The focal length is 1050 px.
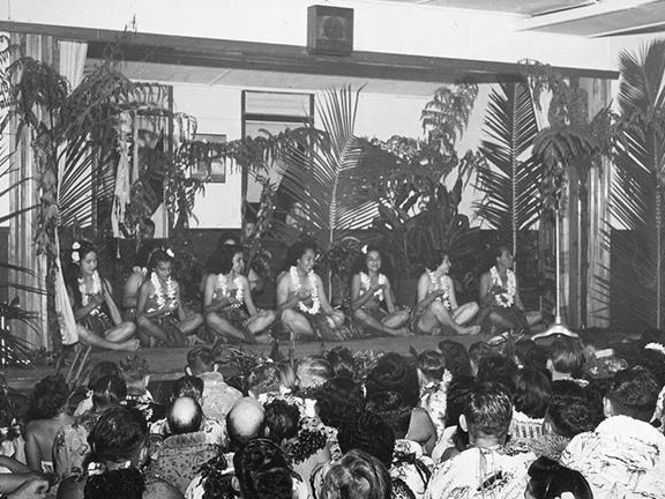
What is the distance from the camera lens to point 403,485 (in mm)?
3398

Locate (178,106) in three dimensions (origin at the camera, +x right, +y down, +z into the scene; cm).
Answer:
(-170, -157, 1158)

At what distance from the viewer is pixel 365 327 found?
962cm

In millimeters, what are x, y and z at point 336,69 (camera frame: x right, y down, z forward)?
(43, -1908, 11156)

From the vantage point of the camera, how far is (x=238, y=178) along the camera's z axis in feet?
39.4

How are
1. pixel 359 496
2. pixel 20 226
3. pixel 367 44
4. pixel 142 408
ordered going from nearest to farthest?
pixel 359 496
pixel 142 408
pixel 20 226
pixel 367 44

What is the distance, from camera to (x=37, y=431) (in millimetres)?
4704

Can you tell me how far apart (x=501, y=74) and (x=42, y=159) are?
4762 millimetres

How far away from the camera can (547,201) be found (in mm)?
9720

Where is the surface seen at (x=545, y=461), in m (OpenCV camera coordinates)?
(0.63, 0.63, 3.11)

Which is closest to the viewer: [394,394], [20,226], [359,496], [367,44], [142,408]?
[359,496]

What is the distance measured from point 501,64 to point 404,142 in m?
1.22

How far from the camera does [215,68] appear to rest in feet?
36.4

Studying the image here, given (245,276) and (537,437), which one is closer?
(537,437)

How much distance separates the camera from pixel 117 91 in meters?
7.85

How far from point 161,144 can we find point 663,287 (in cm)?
490

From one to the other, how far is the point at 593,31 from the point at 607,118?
3.70 ft

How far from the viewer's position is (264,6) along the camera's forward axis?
9.14 m

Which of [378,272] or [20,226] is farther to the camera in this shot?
[378,272]

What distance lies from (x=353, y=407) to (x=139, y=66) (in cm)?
738

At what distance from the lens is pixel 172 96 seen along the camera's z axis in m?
11.4

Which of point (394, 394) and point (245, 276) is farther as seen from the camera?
point (245, 276)

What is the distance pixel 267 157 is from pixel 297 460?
6336 mm
